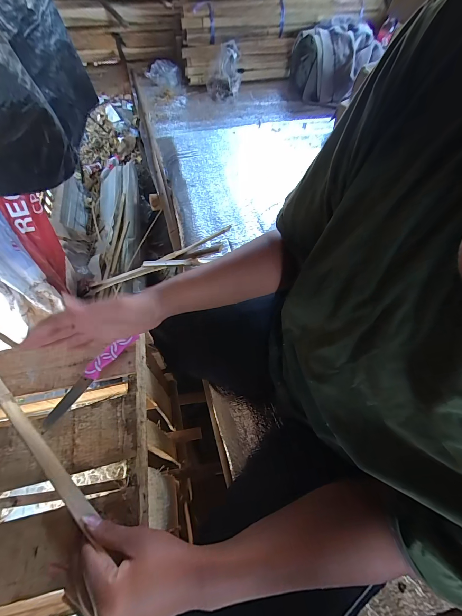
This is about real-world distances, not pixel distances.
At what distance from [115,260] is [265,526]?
1.306 m

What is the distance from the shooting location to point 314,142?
1.112 m

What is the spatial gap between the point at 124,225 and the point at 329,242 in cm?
135.6

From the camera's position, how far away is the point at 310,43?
1.223m

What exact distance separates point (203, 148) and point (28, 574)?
1.152 metres

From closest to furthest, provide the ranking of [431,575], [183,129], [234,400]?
[431,575] → [234,400] → [183,129]

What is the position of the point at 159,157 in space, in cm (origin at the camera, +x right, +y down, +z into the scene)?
(-27.3, -57.6, 104.0)

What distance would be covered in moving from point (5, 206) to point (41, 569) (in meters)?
0.975

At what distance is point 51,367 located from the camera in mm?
428

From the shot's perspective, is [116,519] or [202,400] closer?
[116,519]

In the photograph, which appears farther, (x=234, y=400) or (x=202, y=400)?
(x=202, y=400)

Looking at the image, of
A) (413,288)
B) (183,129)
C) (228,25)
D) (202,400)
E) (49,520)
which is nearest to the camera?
(413,288)

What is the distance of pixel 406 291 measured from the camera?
221 millimetres

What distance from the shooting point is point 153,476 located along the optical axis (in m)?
0.438

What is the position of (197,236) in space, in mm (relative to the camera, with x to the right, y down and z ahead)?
(-98, -208, 796)

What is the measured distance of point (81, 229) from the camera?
1.617 meters

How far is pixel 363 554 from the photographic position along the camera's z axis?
0.300m

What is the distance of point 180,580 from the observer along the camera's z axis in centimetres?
27.2

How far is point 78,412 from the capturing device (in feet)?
1.291

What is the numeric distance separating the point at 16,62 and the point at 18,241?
1.628ft

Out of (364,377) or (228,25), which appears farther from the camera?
(228,25)

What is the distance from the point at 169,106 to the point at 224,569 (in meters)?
1.534

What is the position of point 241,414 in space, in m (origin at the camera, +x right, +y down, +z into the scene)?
(0.022, 0.219, 0.561)
